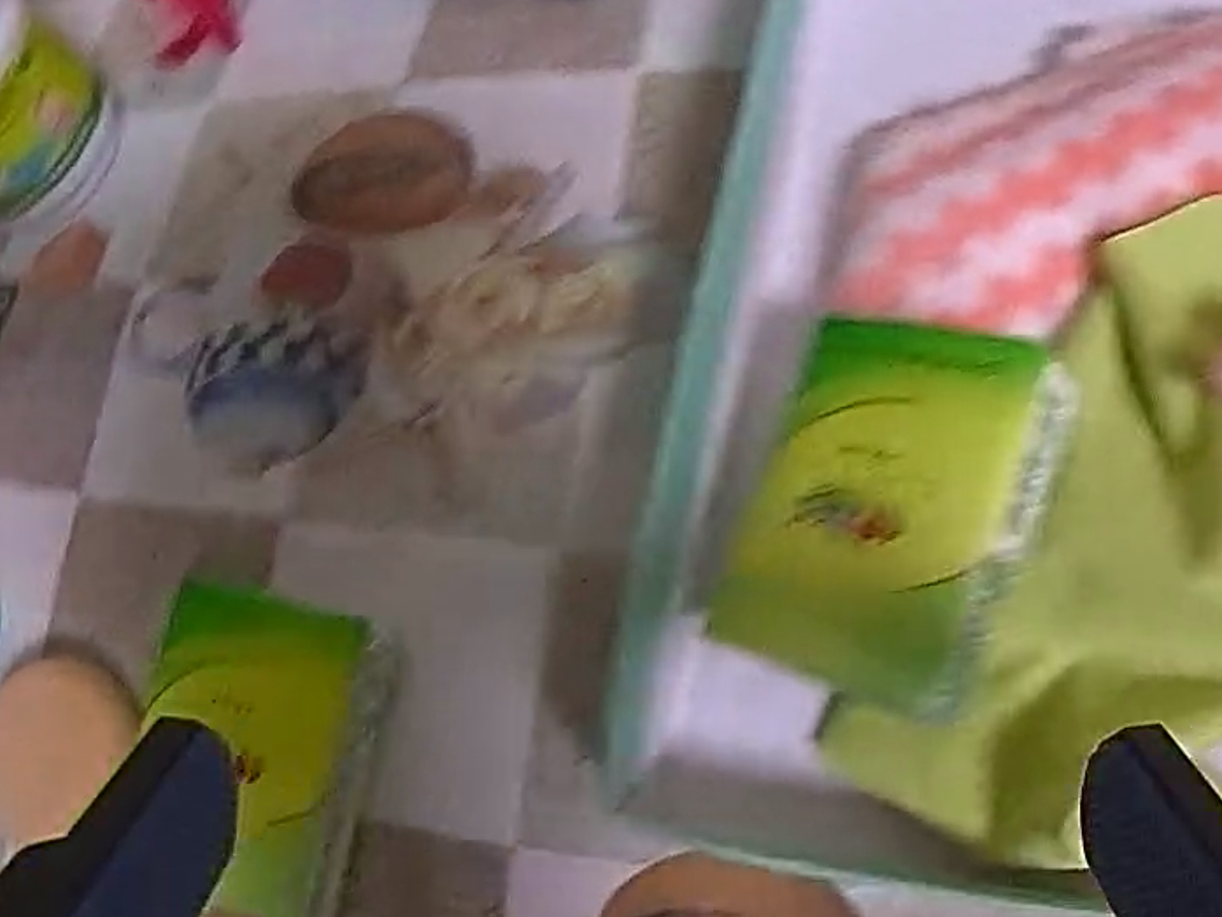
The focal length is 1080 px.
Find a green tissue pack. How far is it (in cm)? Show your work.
Location: (877, 549)
Edges: (827, 683), (965, 332)
Size in the image = √((965 - 827)² + (683 - 332)²) = 377 px
Actual size ≈ 6.2 cm
Distance = focal length × actual size / size in the image = 1080 × 6.2 / 377 = 17.8 cm
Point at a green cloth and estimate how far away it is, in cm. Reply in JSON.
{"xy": [1179, 590], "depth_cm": 16.3}
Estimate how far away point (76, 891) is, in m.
0.074
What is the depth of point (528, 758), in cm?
20.6
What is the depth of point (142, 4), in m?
0.326
